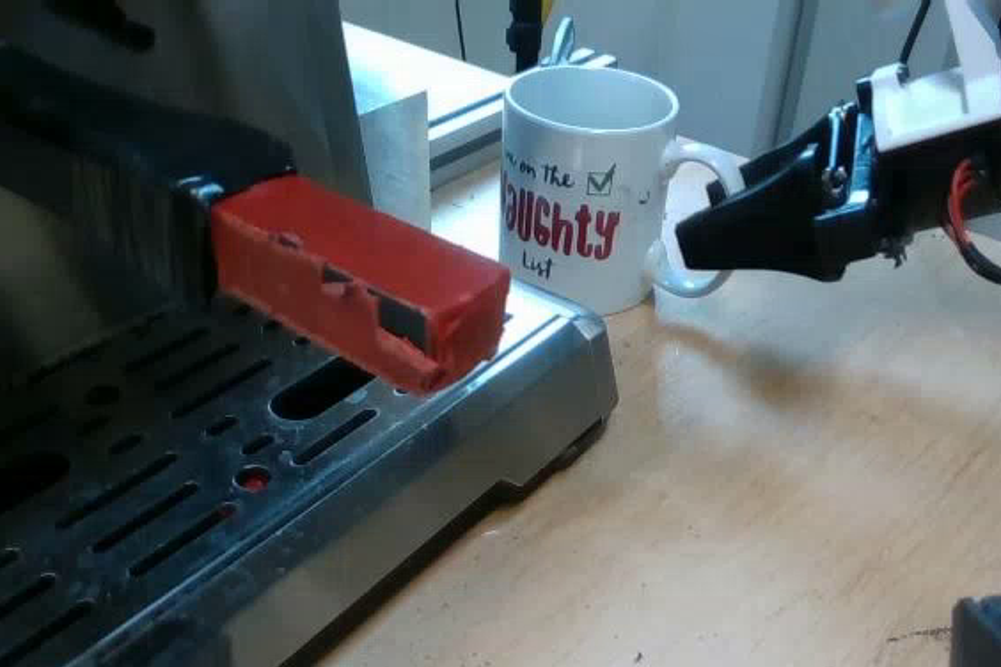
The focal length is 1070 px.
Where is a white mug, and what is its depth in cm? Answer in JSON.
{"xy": [588, 187], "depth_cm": 48.2}
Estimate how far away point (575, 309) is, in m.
0.42
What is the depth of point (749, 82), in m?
1.10
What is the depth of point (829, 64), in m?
1.01
